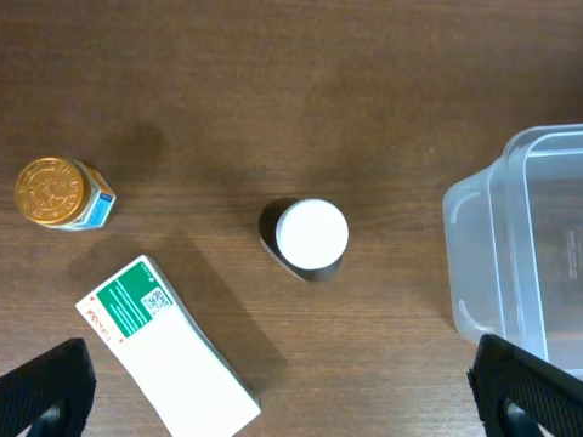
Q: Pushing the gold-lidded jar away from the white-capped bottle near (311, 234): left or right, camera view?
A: Left.
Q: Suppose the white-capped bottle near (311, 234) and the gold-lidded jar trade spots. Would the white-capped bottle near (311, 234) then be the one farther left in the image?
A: Yes.
